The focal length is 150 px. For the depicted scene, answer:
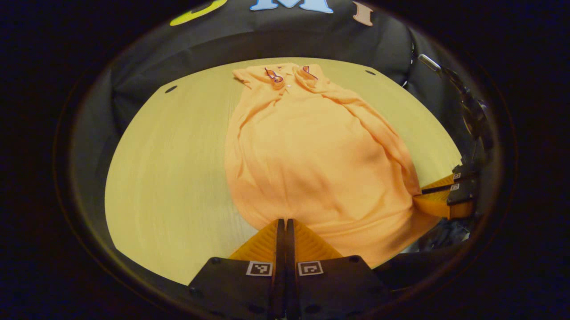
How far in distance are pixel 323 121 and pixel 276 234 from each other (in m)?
0.206

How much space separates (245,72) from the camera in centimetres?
30.5

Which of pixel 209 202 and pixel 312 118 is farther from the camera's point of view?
pixel 312 118

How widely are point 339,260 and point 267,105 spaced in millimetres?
274

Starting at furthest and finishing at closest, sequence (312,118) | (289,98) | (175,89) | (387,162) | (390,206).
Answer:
(175,89), (289,98), (312,118), (387,162), (390,206)

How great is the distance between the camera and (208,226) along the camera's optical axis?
0.140 metres

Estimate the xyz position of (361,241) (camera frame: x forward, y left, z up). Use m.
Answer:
(0.128, -0.092, -0.106)

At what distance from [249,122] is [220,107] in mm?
99

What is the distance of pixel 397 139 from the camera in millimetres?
201

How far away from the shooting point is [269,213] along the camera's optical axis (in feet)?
0.500

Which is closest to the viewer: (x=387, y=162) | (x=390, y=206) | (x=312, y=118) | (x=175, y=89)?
(x=390, y=206)

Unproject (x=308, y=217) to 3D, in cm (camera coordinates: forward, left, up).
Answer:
(15.0, -2.8, -7.0)

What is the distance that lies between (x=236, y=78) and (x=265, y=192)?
390 mm

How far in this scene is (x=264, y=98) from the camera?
0.825 ft

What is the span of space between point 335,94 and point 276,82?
0.130 metres

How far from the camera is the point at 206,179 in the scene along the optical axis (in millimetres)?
173

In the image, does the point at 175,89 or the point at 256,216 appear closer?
the point at 256,216

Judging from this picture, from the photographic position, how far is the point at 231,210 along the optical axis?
6.03 inches

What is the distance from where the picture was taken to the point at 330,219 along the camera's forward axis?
0.147 meters

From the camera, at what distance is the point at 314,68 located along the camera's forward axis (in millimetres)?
335

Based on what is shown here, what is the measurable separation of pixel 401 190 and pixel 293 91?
0.304 metres

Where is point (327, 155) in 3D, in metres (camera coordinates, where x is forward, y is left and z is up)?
(0.191, -0.059, 0.012)

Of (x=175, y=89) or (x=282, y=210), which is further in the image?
(x=175, y=89)
